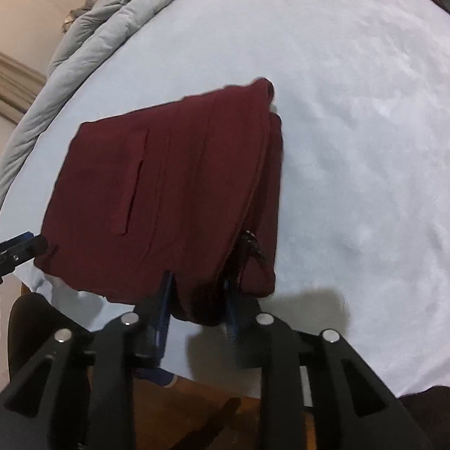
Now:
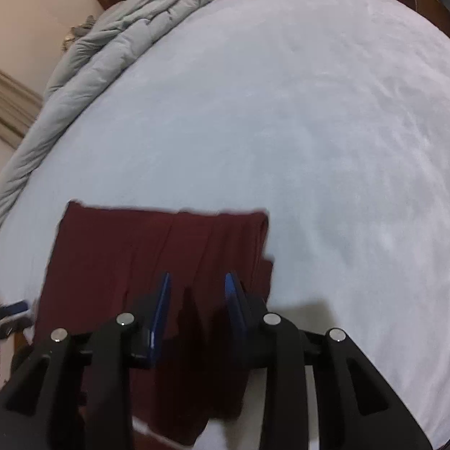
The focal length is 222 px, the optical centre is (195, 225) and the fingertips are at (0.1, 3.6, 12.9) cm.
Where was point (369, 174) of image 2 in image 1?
[356, 68]
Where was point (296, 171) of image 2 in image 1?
[292, 66]
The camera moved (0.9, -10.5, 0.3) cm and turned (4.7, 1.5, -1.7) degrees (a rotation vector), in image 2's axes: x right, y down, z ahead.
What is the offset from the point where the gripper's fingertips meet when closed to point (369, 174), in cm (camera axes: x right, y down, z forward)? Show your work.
Match in image 1: (356, 68)
Lens distortion: too large to triangulate
Depth by eye ≈ 16.2 cm
Right of the camera ≈ 16.8 cm
Down from the camera ≈ -5.0 cm
From the fingertips = (right, down, depth) - fingertips = (16.8, -5.0, 16.2) - (0.1, 3.6, 12.9) = (16.7, -8.6, 3.3) cm
Between the fingers? no
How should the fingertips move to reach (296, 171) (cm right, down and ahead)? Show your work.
Match in image 1: (292, 66)
Lens distortion: too large to triangulate
Depth by eye ≈ 20.6 cm
Right of the camera ≈ 10.3 cm
Down from the camera ≈ -5.5 cm
From the fingertips = (right, down, depth) - fingertips = (10.3, -5.5, 20.6) - (0.1, 3.6, 12.9) = (10.2, -9.1, 7.7) cm
Between the fingers? no
